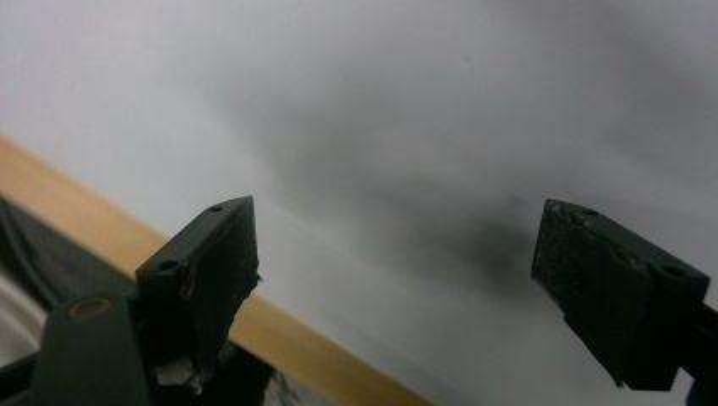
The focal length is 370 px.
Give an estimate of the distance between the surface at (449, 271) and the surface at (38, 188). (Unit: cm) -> 17.2 cm.
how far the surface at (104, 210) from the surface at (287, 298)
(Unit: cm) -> 8.5 cm.
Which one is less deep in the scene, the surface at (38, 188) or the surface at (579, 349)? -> The surface at (579, 349).
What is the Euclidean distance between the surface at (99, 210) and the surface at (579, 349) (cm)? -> 19.2 cm.
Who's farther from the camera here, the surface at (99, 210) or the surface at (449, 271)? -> The surface at (99, 210).
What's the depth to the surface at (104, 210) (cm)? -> 15.1 cm.
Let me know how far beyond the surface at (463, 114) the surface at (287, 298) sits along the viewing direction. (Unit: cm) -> 3.2 cm.
